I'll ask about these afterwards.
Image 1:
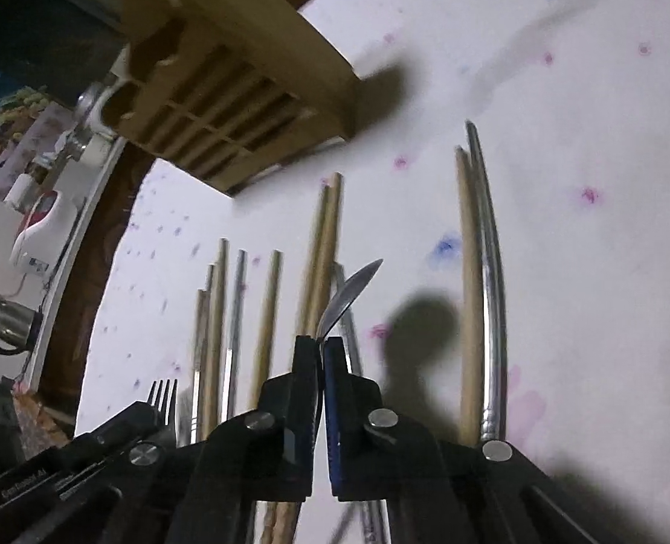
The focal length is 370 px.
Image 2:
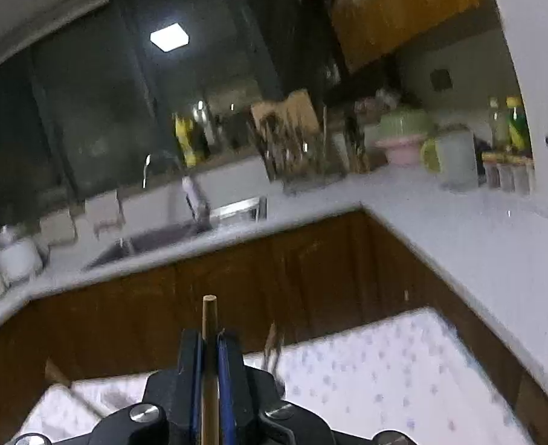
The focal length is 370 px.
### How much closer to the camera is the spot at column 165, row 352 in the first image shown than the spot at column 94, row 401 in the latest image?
11.7 inches

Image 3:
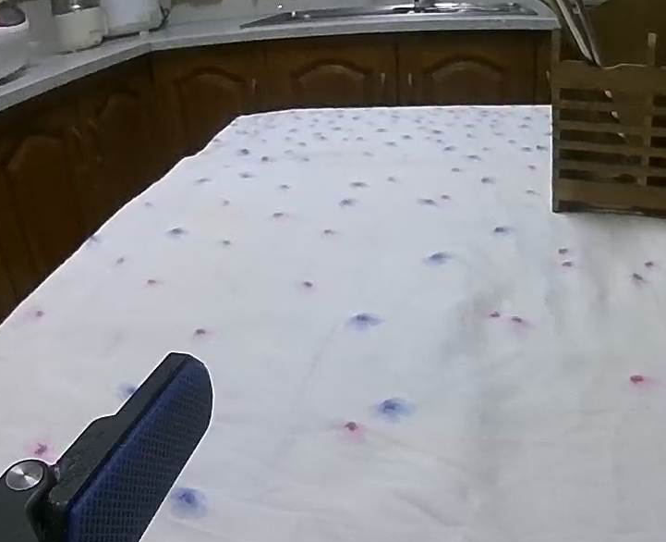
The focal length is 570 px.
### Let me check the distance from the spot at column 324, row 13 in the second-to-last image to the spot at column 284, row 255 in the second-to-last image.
53.2 inches

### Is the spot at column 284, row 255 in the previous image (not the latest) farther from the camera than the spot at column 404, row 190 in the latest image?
yes

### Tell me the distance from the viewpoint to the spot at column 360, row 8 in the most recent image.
69.5 inches

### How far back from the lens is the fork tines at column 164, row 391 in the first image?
9.8 inches

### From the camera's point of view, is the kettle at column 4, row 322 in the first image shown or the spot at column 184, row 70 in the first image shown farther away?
the kettle at column 4, row 322 in the first image shown

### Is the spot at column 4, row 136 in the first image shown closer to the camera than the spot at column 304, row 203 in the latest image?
no

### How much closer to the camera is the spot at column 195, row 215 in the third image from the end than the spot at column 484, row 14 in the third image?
39.9 inches

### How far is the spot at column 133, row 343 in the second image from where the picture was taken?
55.3 inches

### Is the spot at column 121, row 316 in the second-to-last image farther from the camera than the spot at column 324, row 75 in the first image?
yes

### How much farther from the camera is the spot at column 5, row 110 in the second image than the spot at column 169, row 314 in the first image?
60.7 inches

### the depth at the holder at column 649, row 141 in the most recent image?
13.7 inches

